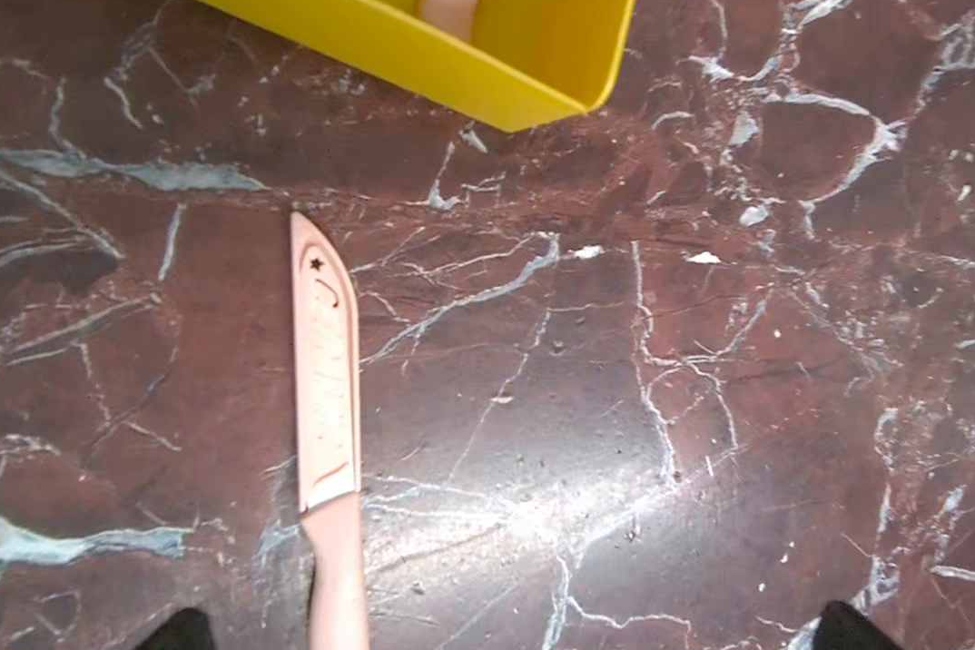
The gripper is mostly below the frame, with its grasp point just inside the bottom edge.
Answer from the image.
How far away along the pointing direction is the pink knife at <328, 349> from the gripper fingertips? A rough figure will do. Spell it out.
Ten centimetres
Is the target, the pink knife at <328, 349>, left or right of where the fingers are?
Left
